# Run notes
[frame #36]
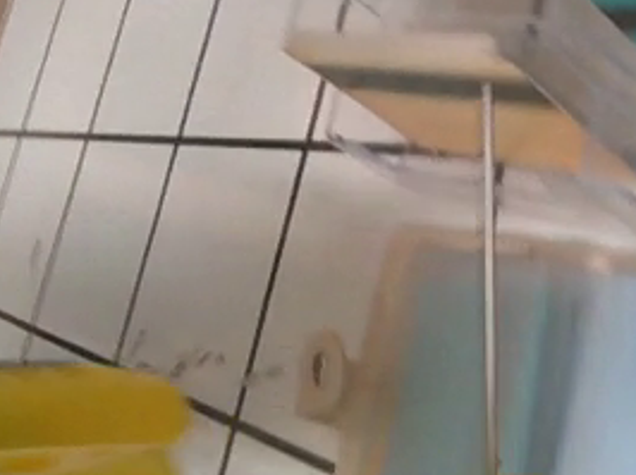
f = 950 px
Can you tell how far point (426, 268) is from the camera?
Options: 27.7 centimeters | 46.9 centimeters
27.7 centimeters
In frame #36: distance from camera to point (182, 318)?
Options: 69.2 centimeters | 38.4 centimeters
38.4 centimeters
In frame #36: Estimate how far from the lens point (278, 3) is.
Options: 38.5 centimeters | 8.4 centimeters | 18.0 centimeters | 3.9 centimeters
38.5 centimeters
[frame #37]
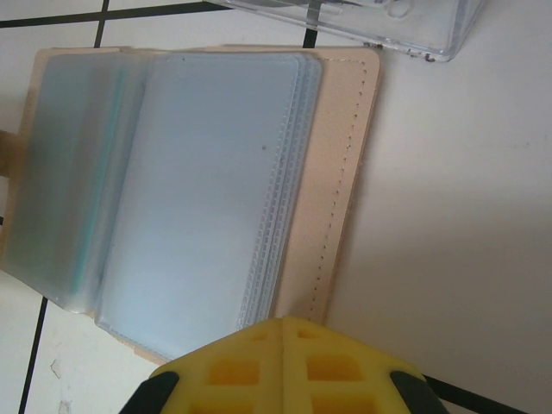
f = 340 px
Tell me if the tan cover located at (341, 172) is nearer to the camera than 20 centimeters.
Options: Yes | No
Yes
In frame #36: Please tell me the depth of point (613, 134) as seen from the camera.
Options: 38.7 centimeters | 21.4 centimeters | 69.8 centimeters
21.4 centimeters
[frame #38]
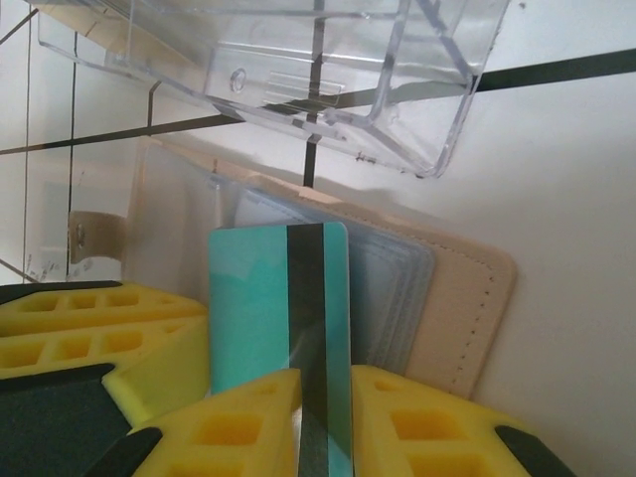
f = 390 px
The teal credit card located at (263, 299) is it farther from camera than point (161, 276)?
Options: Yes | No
No
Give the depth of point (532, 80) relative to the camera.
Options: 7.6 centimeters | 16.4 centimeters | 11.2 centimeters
7.6 centimeters
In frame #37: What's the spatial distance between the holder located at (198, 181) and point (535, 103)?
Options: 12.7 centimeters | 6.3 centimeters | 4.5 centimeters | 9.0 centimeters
9.0 centimeters
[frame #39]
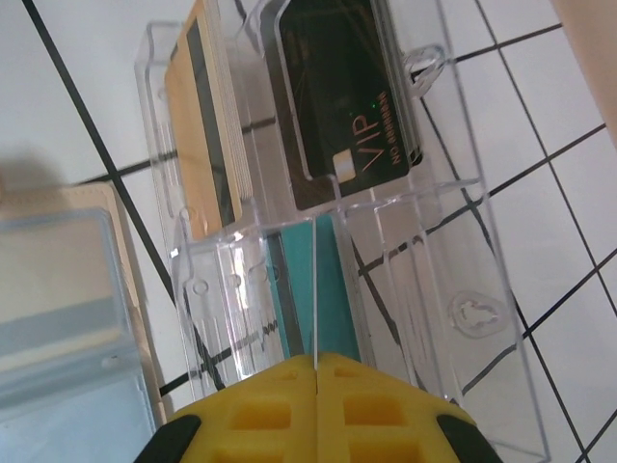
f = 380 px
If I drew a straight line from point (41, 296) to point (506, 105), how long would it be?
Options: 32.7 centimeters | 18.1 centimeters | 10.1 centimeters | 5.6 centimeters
32.7 centimeters
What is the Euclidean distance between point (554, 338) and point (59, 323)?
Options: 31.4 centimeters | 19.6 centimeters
31.4 centimeters
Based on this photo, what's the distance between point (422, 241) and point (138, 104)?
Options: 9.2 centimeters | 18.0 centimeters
18.0 centimeters
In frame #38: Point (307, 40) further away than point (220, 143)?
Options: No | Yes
No
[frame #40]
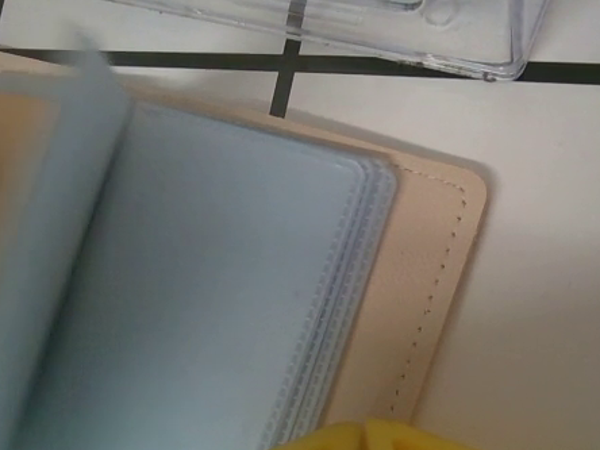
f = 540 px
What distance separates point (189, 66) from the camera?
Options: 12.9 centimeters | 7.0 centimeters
12.9 centimeters
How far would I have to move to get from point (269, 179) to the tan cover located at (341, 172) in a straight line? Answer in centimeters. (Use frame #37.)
2.0 centimeters
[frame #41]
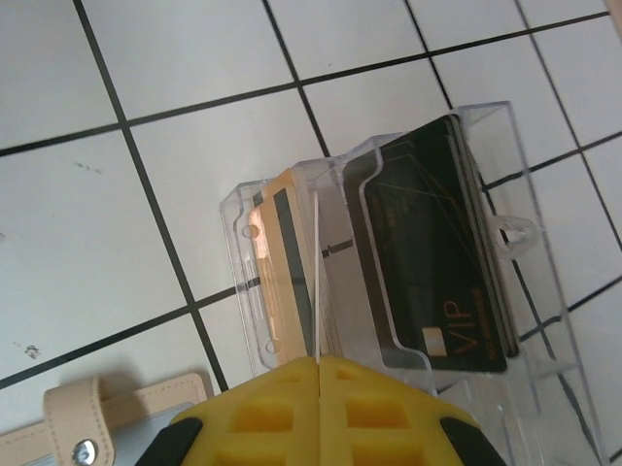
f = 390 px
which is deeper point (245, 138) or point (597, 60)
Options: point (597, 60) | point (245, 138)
point (597, 60)
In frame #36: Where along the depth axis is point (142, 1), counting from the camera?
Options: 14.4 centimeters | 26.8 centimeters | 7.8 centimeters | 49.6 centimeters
49.6 centimeters
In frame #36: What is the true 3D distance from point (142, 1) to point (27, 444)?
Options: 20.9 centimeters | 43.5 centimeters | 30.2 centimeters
30.2 centimeters
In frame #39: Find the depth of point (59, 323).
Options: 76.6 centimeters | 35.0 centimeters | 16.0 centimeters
16.0 centimeters
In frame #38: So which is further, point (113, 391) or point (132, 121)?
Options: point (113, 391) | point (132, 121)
point (132, 121)
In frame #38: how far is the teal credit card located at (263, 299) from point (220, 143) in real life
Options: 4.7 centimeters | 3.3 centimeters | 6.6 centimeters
6.6 centimeters
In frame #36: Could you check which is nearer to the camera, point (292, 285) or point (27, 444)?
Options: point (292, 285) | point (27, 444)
point (27, 444)
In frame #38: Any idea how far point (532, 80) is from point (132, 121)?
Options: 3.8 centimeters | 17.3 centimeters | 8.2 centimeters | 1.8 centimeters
17.3 centimeters
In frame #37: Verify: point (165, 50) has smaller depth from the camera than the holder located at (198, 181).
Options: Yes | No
No
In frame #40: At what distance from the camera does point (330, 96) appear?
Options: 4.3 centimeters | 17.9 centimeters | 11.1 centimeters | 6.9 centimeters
11.1 centimeters
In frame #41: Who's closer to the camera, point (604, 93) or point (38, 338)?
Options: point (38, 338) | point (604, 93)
point (38, 338)
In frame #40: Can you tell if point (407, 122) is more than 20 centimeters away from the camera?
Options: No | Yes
No
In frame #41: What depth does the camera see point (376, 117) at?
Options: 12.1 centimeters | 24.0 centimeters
24.0 centimeters
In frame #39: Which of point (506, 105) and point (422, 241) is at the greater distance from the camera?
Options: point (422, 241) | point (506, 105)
point (506, 105)
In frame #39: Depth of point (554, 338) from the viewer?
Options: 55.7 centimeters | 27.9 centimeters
27.9 centimeters
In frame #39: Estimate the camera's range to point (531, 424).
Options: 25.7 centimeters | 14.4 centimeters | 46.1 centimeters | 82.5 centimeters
25.7 centimeters
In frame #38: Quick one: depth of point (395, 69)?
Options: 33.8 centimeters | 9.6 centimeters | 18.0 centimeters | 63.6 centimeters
9.6 centimeters
